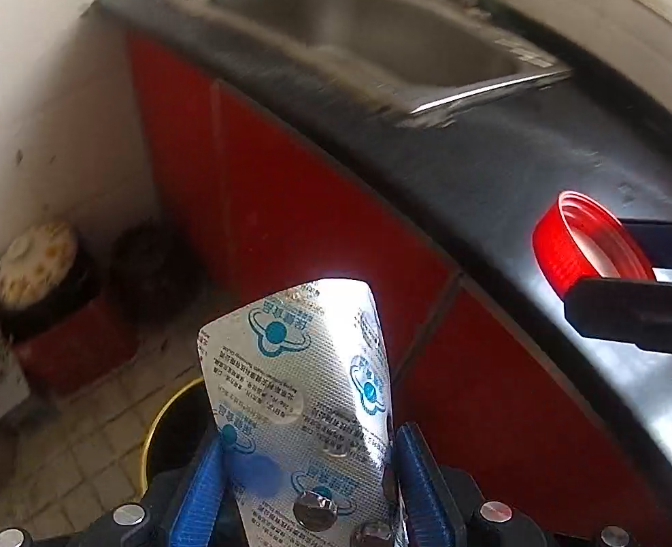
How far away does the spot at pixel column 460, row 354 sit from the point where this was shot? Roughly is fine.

37 cm.

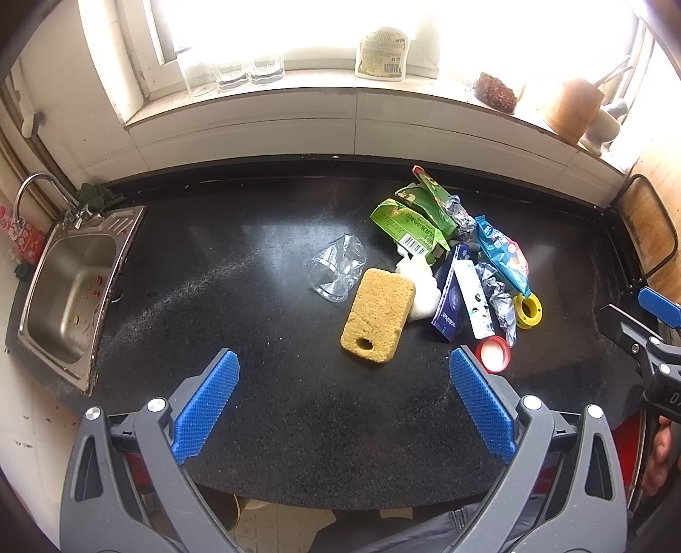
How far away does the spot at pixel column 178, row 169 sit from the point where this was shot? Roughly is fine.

41 cm.

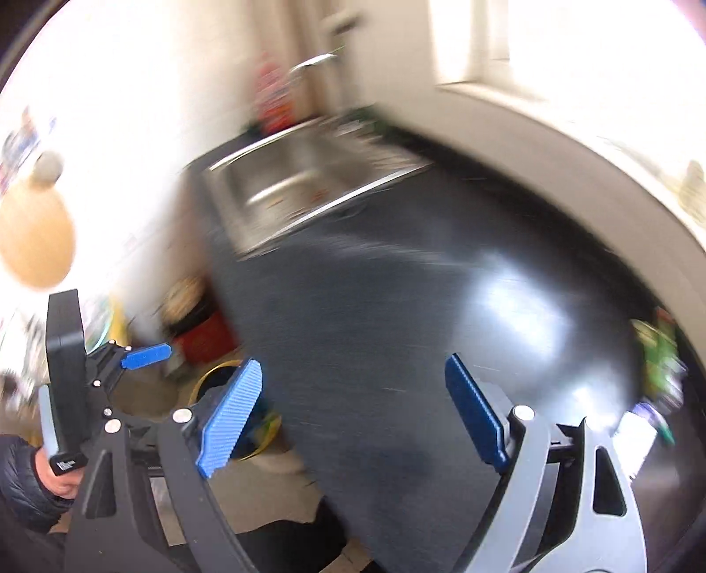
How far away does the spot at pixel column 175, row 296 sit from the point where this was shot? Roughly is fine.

99 cm.

